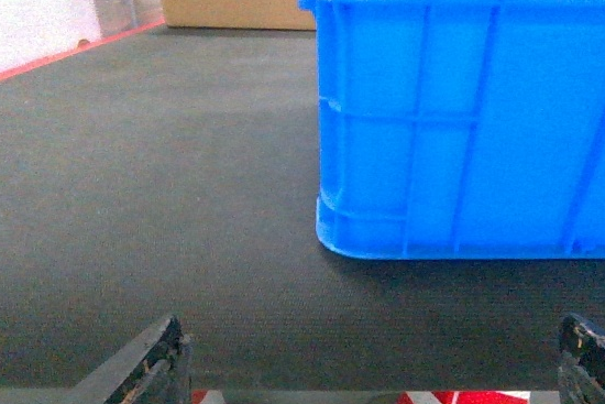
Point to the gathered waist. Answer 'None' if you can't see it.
None

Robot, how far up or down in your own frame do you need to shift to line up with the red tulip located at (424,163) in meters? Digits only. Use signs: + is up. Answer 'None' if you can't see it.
None

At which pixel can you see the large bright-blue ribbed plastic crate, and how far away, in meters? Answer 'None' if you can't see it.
(490,100), 0.200 metres

